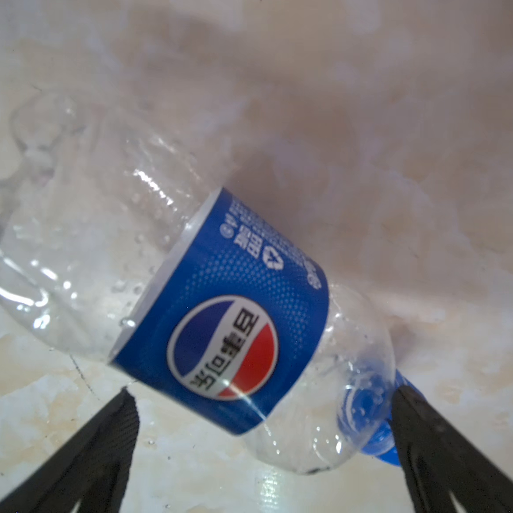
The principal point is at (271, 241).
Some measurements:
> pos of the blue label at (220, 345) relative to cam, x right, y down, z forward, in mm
(-10, 26, 72)
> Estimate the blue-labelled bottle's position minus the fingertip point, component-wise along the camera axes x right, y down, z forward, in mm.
(-24, -38, -26)
